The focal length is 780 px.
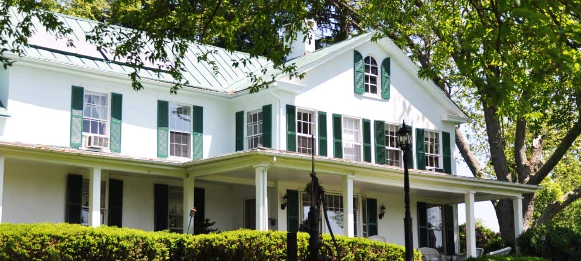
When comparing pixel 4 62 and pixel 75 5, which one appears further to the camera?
pixel 75 5

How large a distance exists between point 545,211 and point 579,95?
5.78 m

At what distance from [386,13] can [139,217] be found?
29.5 feet

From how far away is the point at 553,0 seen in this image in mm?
6366

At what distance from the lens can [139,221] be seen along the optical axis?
20987mm

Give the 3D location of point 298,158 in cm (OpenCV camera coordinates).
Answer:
(19, 70, 1958)

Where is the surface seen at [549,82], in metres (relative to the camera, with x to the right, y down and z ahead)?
(4.74, -0.88, 14.57)

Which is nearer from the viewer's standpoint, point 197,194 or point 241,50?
point 197,194

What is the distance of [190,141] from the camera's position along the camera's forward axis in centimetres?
2186

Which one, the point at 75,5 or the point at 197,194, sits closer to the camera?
the point at 197,194

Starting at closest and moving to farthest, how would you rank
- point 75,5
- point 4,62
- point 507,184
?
point 4,62 → point 507,184 → point 75,5

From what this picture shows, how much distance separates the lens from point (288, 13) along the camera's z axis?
15.1 meters

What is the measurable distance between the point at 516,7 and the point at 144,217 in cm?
1585

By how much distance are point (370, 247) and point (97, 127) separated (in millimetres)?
7739

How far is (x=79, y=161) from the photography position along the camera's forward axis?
18.5 m

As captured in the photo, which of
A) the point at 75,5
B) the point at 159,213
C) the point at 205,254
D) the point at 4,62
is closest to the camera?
the point at 4,62

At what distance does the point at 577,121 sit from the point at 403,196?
6.90 m

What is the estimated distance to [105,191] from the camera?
807 inches

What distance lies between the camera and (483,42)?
42.2ft

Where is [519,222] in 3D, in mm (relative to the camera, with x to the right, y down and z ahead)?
(7279, 2936, 25069)

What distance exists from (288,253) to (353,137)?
12.1 m

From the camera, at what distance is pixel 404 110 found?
25.0 m

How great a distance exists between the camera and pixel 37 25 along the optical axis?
21.8m
